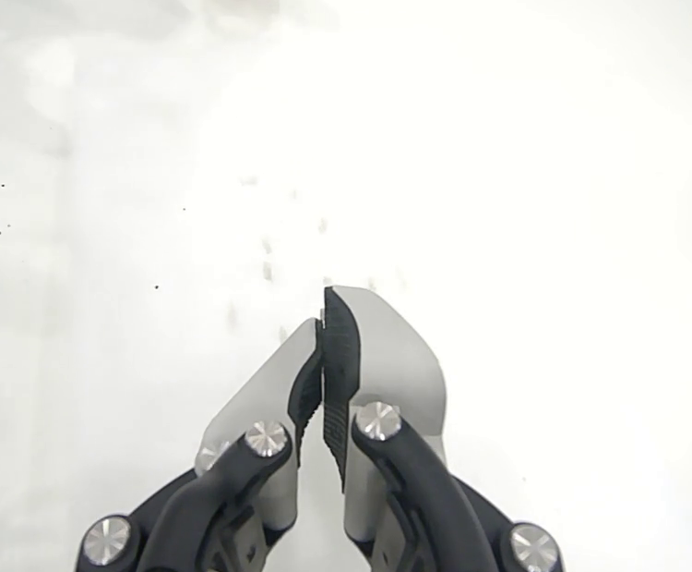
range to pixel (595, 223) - 23.5 cm
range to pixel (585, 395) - 19.6 cm
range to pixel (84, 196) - 19.9 cm
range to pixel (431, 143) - 24.0 cm
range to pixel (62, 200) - 19.6 cm
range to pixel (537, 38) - 28.8 cm
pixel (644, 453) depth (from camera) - 19.0 cm
